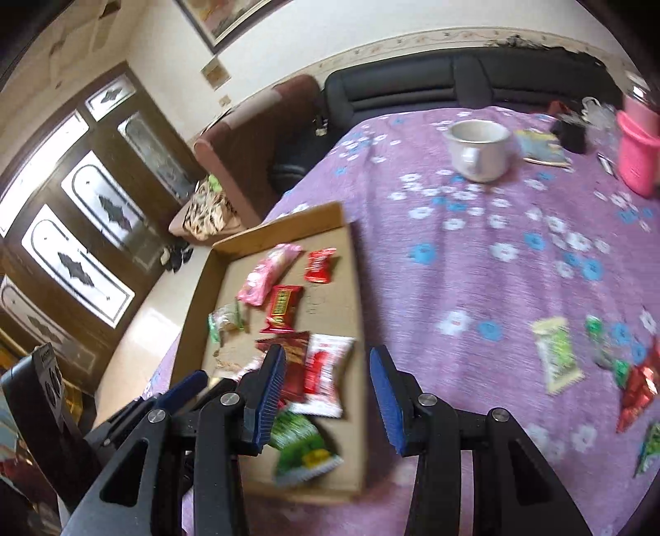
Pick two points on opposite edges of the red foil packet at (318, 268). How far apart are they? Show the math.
True span ≈ 4.0 cm
Edge pixels: (316, 283), (322, 249)
Span in the image = √((322 − 316)² + (283 − 249)²) = 35 px
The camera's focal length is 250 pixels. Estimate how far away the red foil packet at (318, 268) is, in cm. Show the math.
Distance = focal length × true span ÷ span in the image = 250 × 4.0 ÷ 35 = 28.6 cm
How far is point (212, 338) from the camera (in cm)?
27.3
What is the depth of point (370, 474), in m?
0.145
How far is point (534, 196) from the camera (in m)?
0.204
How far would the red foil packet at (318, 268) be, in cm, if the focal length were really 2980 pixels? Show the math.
Distance = focal length × true span ÷ span in the image = 2980 × 4.0 ÷ 35 = 340.6 cm
